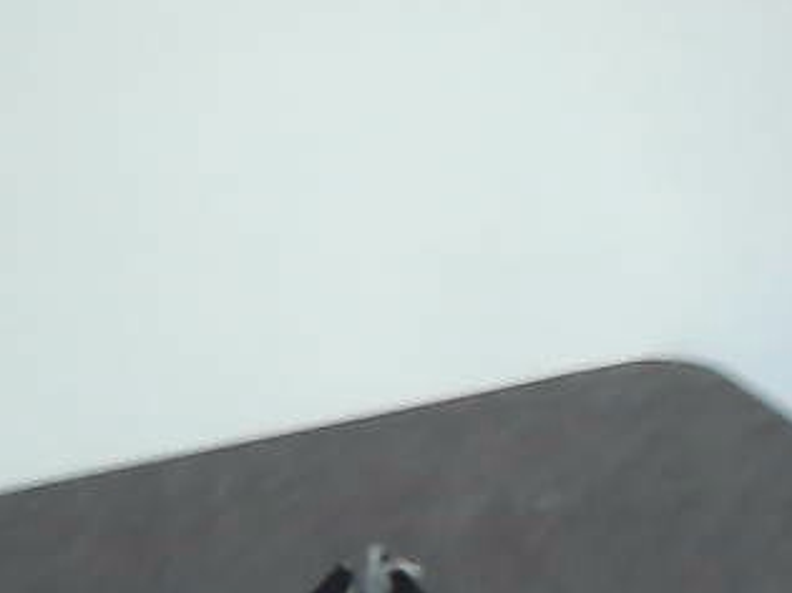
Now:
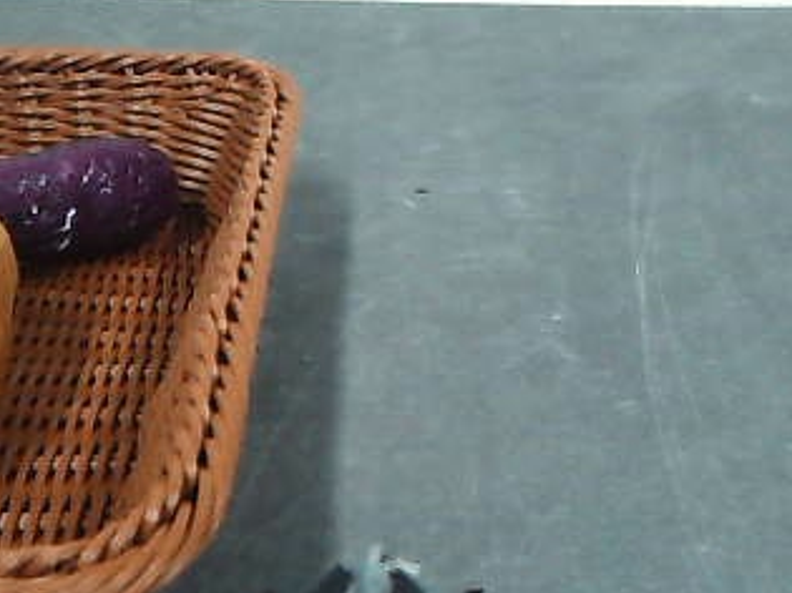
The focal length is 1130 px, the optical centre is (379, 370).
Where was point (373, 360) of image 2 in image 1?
out of view
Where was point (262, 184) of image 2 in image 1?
out of view
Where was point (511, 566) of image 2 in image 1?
out of view
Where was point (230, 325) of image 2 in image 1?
out of view
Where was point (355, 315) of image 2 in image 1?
out of view
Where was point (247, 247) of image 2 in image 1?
out of view
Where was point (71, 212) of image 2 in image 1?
out of view
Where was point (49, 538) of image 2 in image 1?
out of view
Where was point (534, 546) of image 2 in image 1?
out of view
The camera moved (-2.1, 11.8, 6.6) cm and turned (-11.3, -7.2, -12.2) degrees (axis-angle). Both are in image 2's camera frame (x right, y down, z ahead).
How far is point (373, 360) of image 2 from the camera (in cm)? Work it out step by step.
In image 1: out of view, so can't triangulate
Depth ≈ 38.3 cm
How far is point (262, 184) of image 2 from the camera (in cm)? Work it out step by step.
In image 1: out of view, so can't triangulate
Depth ≈ 35.6 cm
